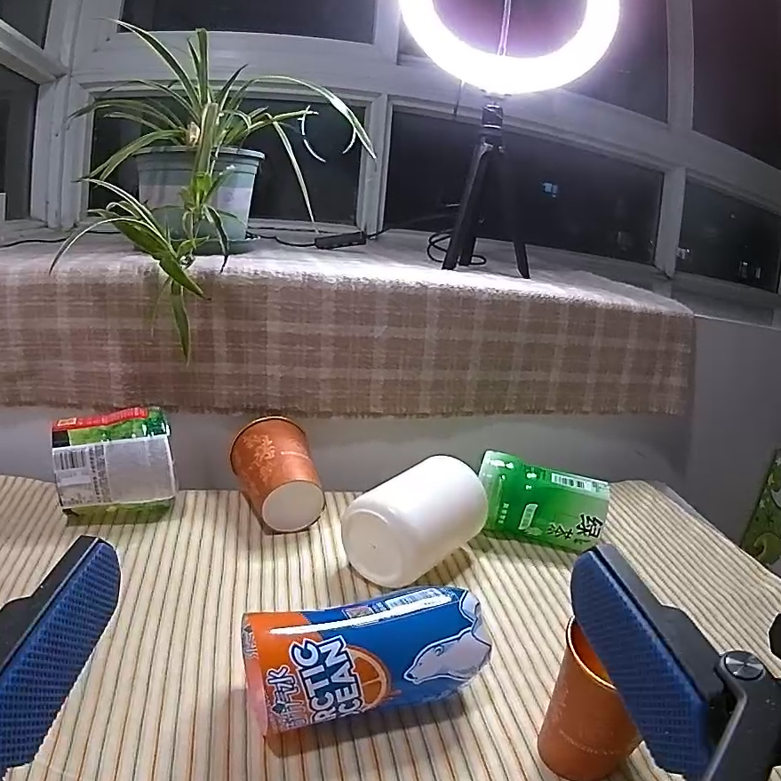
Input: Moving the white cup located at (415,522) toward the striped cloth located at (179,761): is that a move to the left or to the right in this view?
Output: left
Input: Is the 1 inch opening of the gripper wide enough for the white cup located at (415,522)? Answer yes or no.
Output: No
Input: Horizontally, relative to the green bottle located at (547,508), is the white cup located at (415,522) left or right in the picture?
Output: left
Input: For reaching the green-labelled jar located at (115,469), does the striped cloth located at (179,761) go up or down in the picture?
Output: up
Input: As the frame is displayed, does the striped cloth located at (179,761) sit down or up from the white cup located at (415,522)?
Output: down
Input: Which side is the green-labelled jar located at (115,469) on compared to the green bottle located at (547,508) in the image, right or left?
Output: left
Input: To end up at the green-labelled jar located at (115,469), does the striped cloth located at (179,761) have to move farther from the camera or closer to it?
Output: farther
